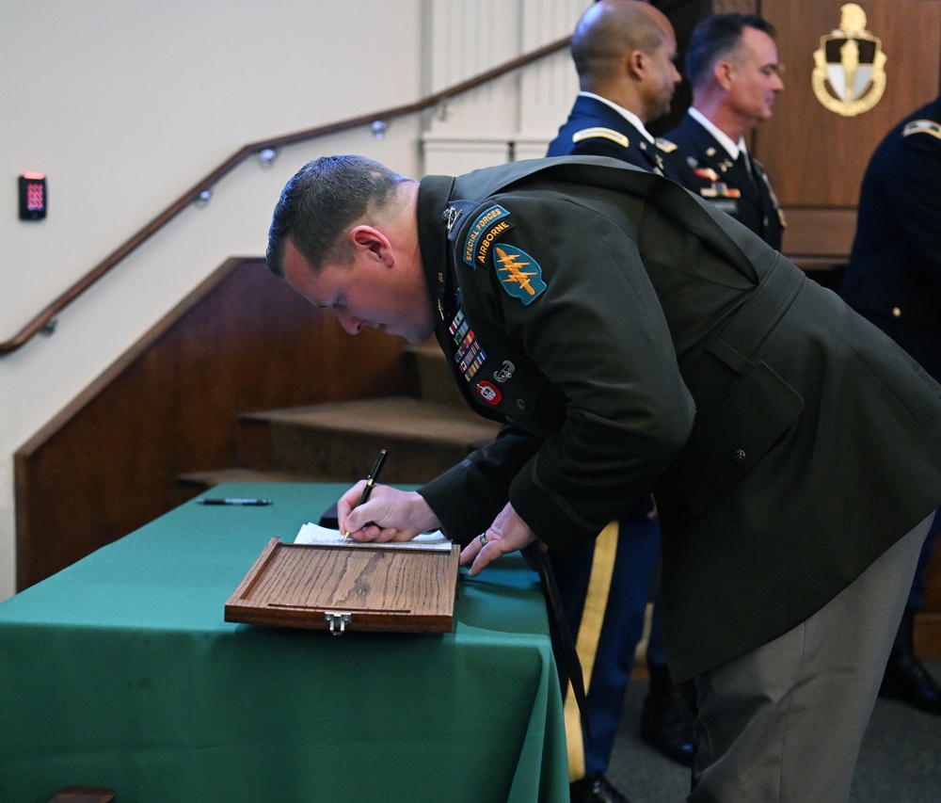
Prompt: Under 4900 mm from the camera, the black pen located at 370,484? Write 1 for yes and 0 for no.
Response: 1

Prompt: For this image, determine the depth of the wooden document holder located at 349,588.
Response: 186.0 cm

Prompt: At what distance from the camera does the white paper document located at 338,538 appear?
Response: 213.3 cm

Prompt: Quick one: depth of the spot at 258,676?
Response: 182.5 cm

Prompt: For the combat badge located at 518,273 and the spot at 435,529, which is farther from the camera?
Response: the spot at 435,529

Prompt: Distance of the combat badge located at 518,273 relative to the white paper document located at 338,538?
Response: 54.0 cm

